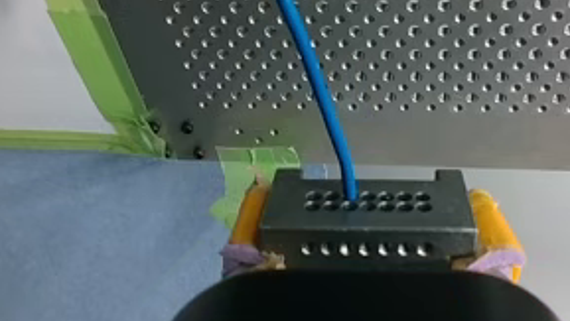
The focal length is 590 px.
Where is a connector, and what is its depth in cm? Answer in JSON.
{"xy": [365, 215], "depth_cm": 11.5}
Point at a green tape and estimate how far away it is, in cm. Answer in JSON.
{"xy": [89, 44], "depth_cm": 44.4}
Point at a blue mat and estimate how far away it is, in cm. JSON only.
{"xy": [60, 241], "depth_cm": 64.8}
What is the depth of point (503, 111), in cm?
43.9
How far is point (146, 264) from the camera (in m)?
0.66
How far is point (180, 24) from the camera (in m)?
0.42
